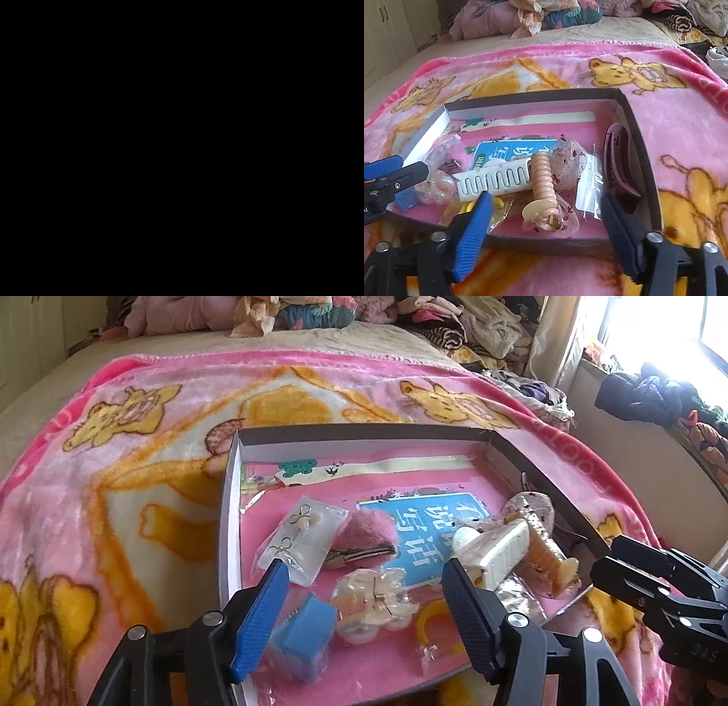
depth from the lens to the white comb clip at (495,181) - 17.6 cm
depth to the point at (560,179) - 17.5 cm
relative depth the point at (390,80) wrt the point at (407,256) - 89.7 cm
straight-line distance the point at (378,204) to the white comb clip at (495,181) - 10.1 cm
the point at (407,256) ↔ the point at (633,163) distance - 21.0 cm
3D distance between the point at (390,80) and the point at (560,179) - 132.6 cm
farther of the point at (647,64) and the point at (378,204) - the point at (647,64)
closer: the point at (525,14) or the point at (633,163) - the point at (633,163)
